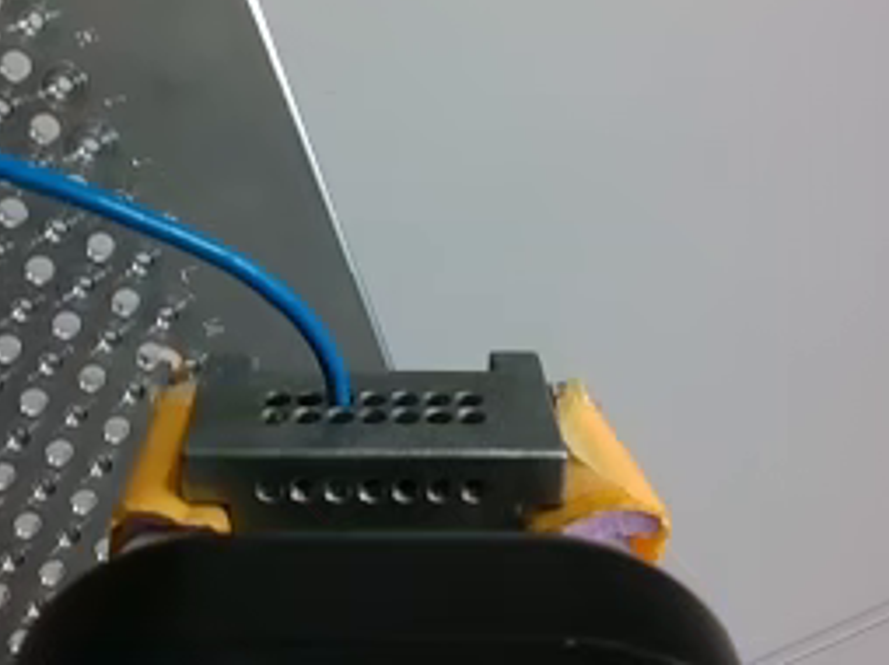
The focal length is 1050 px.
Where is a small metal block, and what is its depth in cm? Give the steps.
Position in the image: (439, 456)
Edge pixels: (186, 445), (557, 440)
Size in pixels = sqrt((557 - 186)**2 + (445 - 440)**2) = 371 px
Physical size ~ 4.0 cm
Depth = focal length * physical size / size in pixels = 1050 * 4.0 / 371 = 11.3 cm
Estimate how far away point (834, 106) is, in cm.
38.8
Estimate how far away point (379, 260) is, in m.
0.37
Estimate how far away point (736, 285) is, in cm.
40.0
